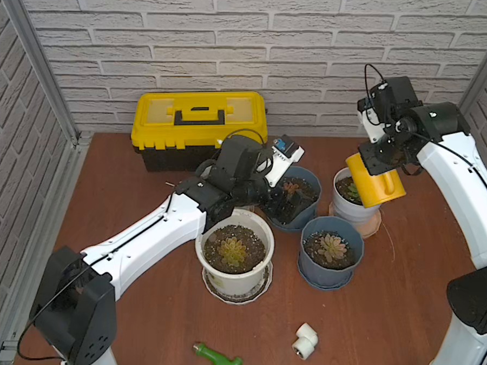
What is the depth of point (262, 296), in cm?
90.3
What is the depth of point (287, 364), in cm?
81.6
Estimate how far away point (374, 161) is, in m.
0.738
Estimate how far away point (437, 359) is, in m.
0.648
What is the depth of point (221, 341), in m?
0.841
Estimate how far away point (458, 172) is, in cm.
52.1
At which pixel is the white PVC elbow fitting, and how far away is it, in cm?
(307, 338), 82.0 cm
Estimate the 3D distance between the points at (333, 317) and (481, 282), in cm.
44.9
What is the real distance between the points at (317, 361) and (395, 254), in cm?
34.0
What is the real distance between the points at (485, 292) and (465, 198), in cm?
11.8
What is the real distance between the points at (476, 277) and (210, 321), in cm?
56.7
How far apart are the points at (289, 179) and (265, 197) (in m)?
0.305
